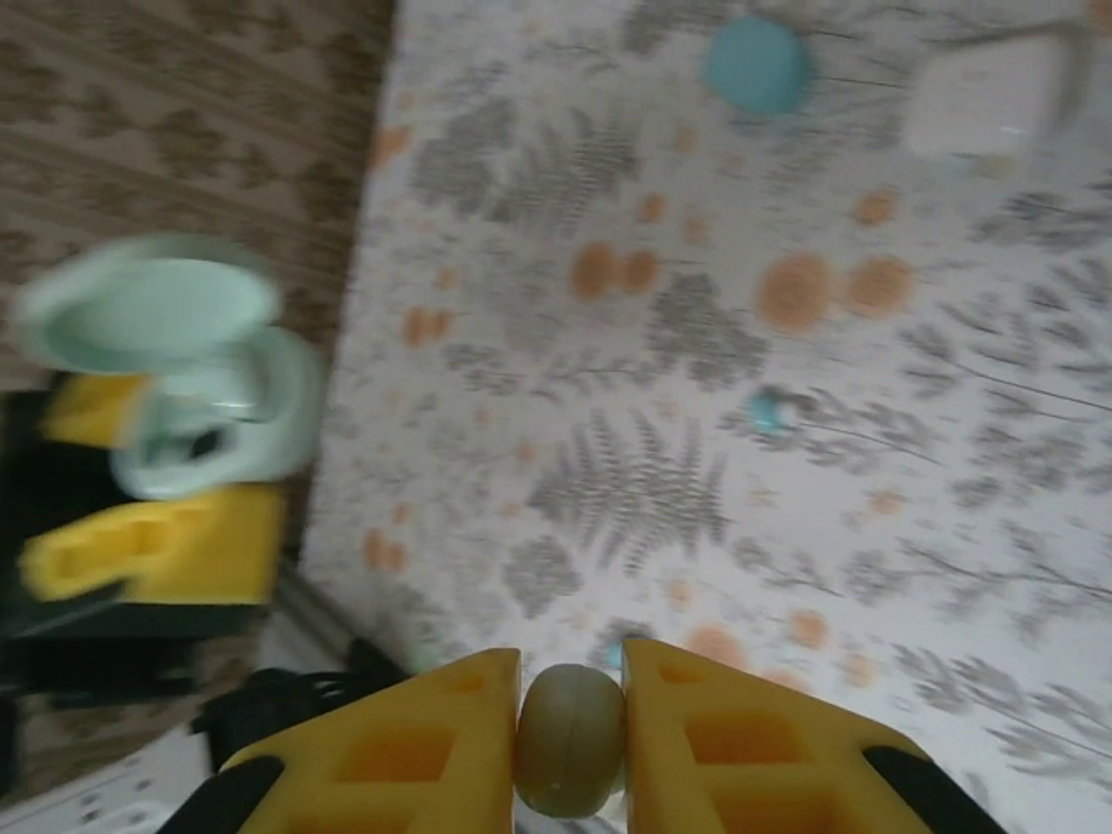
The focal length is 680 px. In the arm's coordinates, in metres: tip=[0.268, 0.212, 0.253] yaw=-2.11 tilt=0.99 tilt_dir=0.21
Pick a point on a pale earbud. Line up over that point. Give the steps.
Pale earbud: at (570, 747)
Going straight down, the gripper lands at: (569, 675)
Error right in the picture ~ 0.009 m
Error up in the picture ~ -0.007 m
Picture right, in the arm's axes = (cos(yaw), sin(yaw)) = (cos(-2.11), sin(-2.11)) = (-0.513, -0.858)
Picture up, in the arm's axes = (-sin(yaw), cos(yaw)) = (0.858, -0.513)
Move = error right * picture right + error up * picture up = 0.009 * (-0.513, -0.858) + (-0.007) * (0.858, -0.513) = (-0.011, -0.004) m
Goal = tip + move = (0.268, 0.212) + (-0.011, -0.004) = (0.257, 0.208) m
Distance to move = sqrt((-0.011)**2 + (-0.004)**2) = 0.012 m
Lined up already (within 0.02 m)? 0.012 < 0.02, so yes
